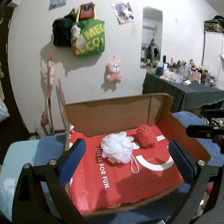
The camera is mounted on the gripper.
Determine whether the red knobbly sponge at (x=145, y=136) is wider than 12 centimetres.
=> no
